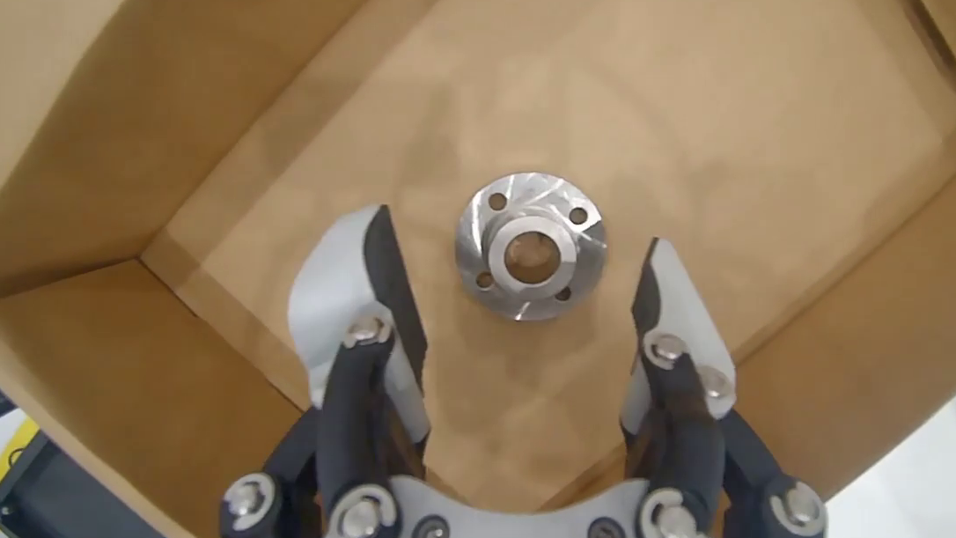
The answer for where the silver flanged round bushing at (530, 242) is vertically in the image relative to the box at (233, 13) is down.
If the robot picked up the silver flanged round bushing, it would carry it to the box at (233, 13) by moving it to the left in the frame.
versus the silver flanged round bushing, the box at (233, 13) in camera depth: closer
